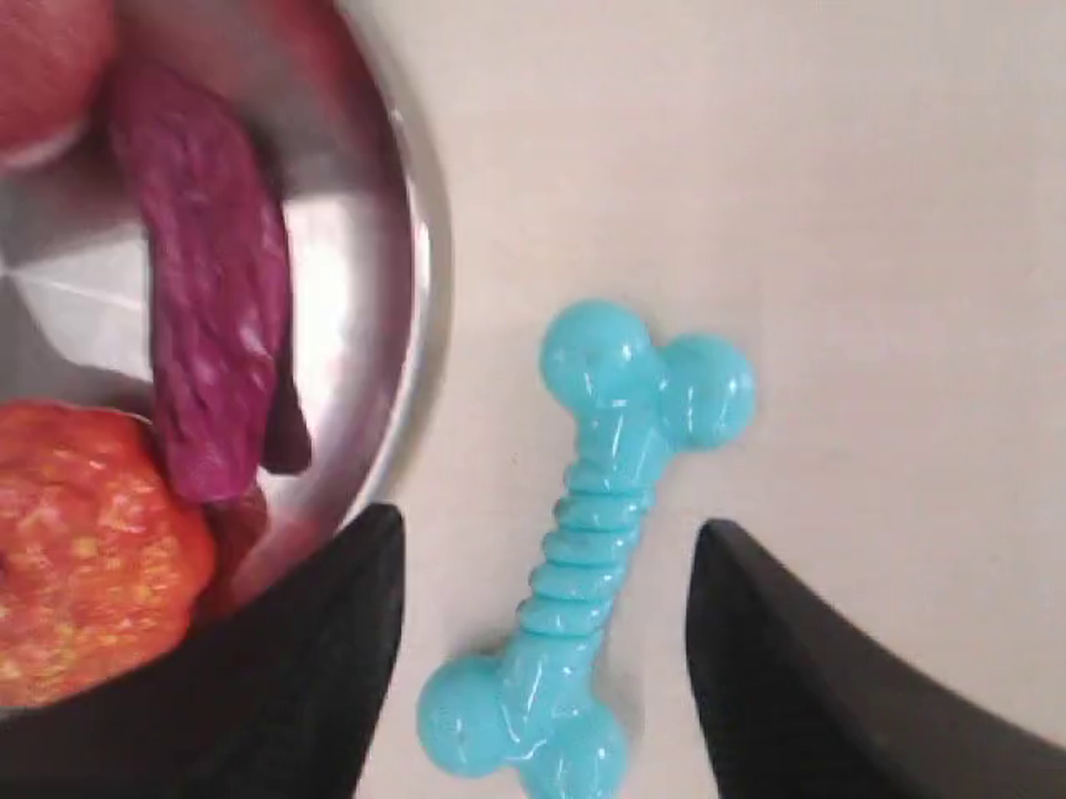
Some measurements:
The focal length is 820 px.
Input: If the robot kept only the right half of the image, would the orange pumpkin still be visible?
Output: no
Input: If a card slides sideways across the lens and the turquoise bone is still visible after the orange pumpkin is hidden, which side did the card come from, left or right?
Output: left
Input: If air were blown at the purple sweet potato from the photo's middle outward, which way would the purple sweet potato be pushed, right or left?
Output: left
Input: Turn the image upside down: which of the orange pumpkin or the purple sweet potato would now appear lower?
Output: the purple sweet potato
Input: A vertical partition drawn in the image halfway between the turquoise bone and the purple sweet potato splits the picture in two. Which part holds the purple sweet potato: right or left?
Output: left
